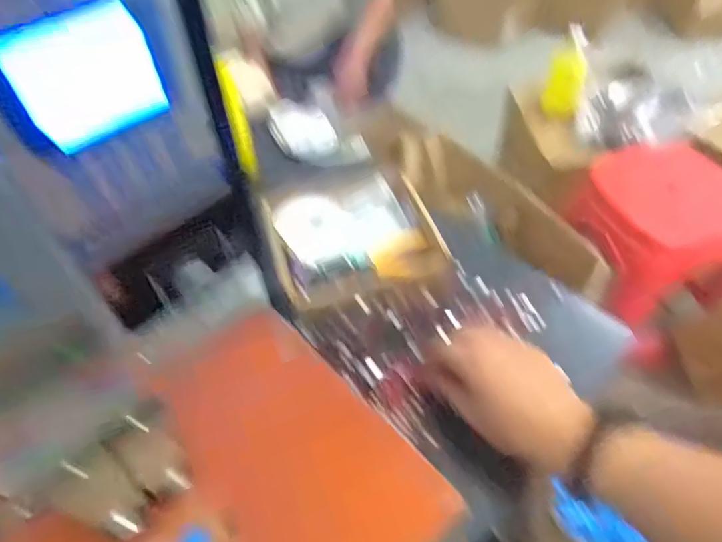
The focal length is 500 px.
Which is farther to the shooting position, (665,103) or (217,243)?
(665,103)

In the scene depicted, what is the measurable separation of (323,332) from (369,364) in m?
0.063

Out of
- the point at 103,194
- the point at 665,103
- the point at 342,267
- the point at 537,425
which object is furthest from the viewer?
the point at 665,103

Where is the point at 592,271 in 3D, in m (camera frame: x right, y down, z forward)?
(0.432, 0.001, 0.930)

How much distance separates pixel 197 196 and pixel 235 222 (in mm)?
48

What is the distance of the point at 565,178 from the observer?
115.8 centimetres

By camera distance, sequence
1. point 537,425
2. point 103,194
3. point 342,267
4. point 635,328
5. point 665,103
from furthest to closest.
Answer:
point 665,103 → point 635,328 → point 342,267 → point 537,425 → point 103,194

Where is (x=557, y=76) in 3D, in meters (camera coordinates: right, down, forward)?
(0.488, -0.483, 1.239)

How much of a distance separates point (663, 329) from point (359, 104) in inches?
37.72

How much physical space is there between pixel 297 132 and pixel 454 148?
567mm

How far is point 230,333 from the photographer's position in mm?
354

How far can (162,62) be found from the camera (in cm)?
26.9

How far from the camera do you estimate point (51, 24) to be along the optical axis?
229mm

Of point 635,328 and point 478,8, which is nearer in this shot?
point 635,328

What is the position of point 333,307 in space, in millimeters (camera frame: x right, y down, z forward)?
(-28, 37, 506)

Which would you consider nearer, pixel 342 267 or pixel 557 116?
pixel 342 267

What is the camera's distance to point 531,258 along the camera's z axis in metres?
1.033

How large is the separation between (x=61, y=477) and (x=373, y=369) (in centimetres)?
28.7

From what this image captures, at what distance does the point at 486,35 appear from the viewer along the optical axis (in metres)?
2.554

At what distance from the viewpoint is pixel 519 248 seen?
3.453 feet

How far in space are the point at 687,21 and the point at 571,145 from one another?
1483mm

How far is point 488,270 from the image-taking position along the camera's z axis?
111.8 centimetres

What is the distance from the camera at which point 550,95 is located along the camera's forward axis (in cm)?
123.2
